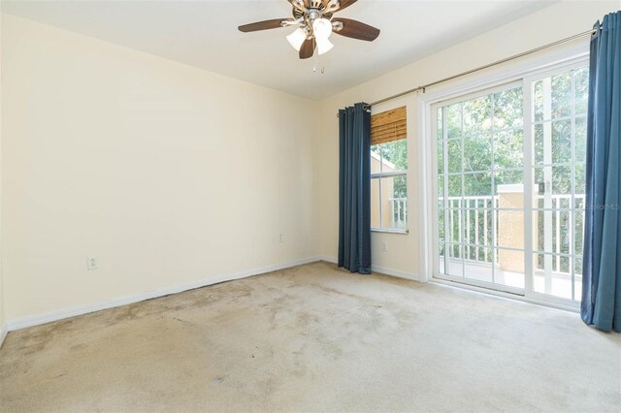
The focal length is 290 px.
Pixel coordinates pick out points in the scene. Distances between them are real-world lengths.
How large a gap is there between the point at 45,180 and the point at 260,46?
2247mm

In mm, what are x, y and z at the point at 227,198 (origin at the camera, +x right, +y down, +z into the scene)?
(-1026, -102, 3539)

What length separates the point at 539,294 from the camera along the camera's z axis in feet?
8.30

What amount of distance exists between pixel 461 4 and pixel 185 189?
309cm

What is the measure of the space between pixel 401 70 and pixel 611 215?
2.41 m

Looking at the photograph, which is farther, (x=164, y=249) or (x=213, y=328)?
(x=164, y=249)

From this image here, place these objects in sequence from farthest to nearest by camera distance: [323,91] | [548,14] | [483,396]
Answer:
[323,91] → [548,14] → [483,396]

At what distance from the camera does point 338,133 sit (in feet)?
13.8

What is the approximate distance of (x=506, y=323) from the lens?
2170 millimetres

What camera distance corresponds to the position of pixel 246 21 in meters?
2.44

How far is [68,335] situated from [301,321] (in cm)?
174

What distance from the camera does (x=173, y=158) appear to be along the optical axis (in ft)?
10.2

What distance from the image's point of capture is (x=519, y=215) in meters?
2.83

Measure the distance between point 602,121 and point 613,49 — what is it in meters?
0.49

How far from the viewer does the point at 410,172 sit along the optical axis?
3355mm

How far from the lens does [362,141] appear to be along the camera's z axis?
367 centimetres

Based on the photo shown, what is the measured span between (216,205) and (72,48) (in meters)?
1.92

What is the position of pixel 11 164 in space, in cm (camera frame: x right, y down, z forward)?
(-238, -34, 228)

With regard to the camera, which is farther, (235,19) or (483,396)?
(235,19)

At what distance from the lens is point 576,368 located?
5.21 feet

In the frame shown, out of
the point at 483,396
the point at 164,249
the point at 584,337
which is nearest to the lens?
the point at 483,396

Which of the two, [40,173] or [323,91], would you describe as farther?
[323,91]

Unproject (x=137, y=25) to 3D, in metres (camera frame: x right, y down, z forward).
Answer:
(-1.49, -1.55, 2.46)
